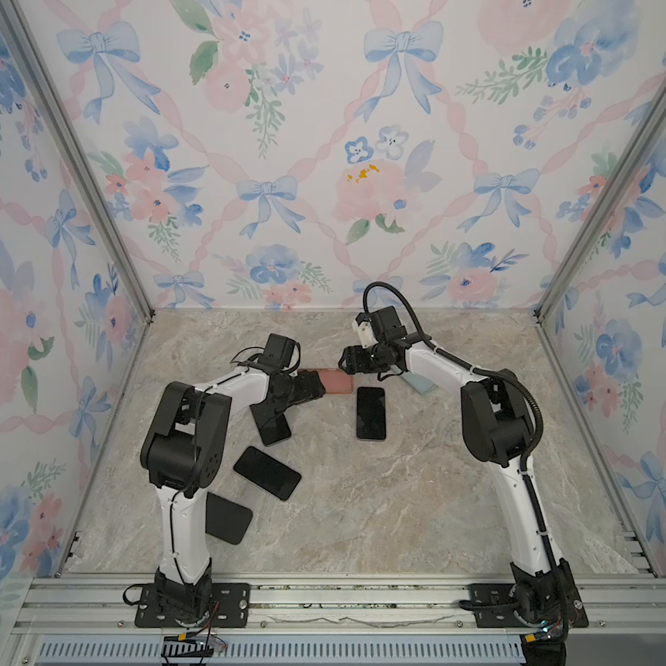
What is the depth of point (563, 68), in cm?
79.0
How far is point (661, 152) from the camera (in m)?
0.85
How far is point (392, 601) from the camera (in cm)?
77.5
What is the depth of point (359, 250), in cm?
110.5
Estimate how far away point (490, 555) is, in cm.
81.9
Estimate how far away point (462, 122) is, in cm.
86.8
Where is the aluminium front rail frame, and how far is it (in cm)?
(379, 612), 75.9 cm
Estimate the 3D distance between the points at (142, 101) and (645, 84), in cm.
99.1
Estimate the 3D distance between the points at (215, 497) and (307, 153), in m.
0.78
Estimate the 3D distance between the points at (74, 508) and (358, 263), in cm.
91.0
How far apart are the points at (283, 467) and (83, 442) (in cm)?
46.6
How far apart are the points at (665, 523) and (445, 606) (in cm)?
47.7
